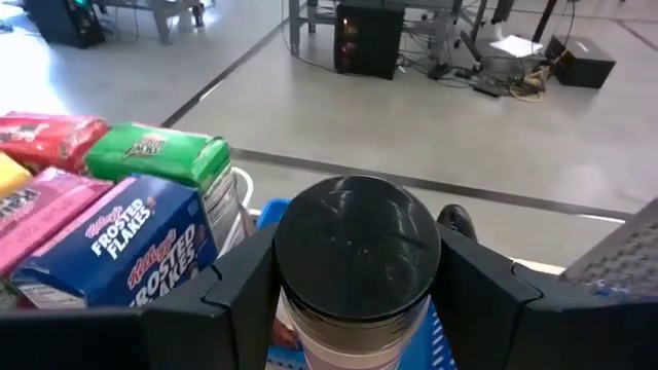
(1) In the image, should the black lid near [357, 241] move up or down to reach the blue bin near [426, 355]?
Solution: Down.
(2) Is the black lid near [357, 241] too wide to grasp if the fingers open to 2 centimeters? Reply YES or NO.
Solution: YES.
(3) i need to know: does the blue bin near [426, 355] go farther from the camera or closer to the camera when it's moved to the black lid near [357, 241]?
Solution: Closer.
